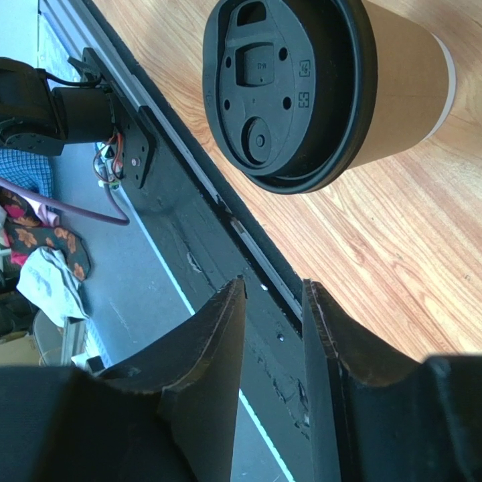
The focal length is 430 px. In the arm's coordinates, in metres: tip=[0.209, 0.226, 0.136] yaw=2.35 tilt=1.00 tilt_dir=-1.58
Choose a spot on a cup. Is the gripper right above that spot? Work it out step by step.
Cup: at (398, 80)
Going straight down, the gripper lands at: (447, 232)
Offset right in the picture ≈ 0.008 m, after correcting for the viewing angle (in raw pixels, the point is left of the landing spot)
Offset up in the picture ≈ 0.072 m
Picture right, in the arm's axes = (cos(yaw), sin(yaw)) = (cos(2.35), sin(2.35)) = (-0.703, 0.711)
Picture up, in the arm's axes = (-sin(yaw), cos(yaw)) = (-0.711, -0.703)
Move = offset right × picture right + offset up × picture up = 0.008 × (-0.703, 0.711) + 0.072 × (-0.711, -0.703) = (-0.057, -0.045) m
Target = tip + move = (0.209, 0.226) + (-0.057, -0.045) = (0.152, 0.181) m
Distance to move = √((-0.057)² + (-0.045)²) = 0.073 m
Lined up (within 0.02 m)? 0.073 ≥ 0.02, so no
